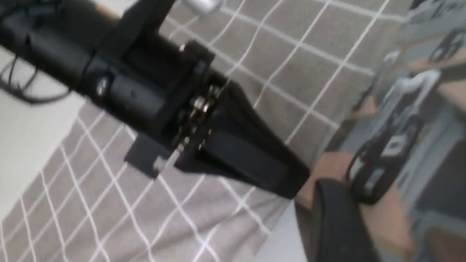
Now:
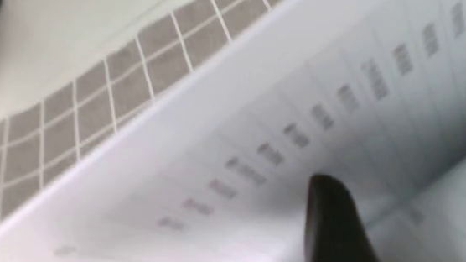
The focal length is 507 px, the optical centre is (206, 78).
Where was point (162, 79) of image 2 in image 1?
[101, 134]
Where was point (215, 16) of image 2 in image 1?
hidden
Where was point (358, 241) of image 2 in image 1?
on the gripper
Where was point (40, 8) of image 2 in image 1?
[0, 137]
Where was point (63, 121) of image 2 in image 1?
[38, 203]
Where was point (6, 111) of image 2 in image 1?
out of view
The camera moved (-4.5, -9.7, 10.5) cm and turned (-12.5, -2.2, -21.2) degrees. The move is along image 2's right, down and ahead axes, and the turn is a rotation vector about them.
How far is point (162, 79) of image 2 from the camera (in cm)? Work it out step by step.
Match in image 1: (101, 134)
Lens distortion: small
Corrected for the turn = (101, 134) rotated by (12.5, 2.2, 21.2) degrees = (127, -13)
Shift in y = -13 - 79 = -92 px
Pixels from centre = -13 - 78 = -91 px
Depth = (focal length × move down - pixels from centre × move ahead) / shift = (507 × (-9.7) - (-91) × 10.5) / (-92) = (-4917.9 - (-955.5)) / (-92) = -3962.4 / (-92) = 43.1 cm
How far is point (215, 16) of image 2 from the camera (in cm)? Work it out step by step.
Match in image 1: hidden, so can't triangulate
Estimated depth ≈ 43.4 cm
